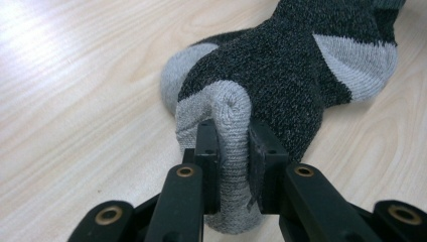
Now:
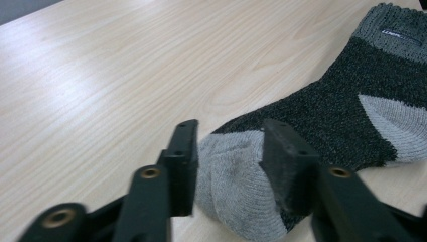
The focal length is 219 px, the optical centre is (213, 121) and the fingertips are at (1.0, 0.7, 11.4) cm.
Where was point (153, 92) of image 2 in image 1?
[128, 9]
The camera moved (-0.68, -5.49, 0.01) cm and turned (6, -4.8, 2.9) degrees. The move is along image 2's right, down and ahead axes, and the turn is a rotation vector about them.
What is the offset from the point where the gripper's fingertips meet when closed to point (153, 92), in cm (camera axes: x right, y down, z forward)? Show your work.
In image 1: (128, 9)
Lens distortion: small
With the camera's turn undone = (128, 9) rotated by (-6, 4.8, -2.9) degrees = (147, 43)
Shift in y = 43 - 92 = -49 px
Pixels from centre = 43 - 121 = -78 px
Depth = (focal length * move down - pixels from centre * move ahead) / shift = (219 * (-5.49) - (-78) * 0.01) / (-49) = (-1202.31 - (-0.78)) / (-49) = -1201.53 / (-49) = 24.5 cm
Right of the camera = (x - centre x) * depth / focal length = (153 - 213) * 24.5 / 219 = -6.7 cm
Down from the camera = (y - centre y) * depth / focal length = (92 - 121) * 24.5 / 219 = -3.2 cm
Offset = (right, down, depth) - fingertips = (-6.7, -3.2, 24.5) - (1.0, 0.7, 11.4) = (-7.7, -3.9, 13.1) cm
Between the fingers? no
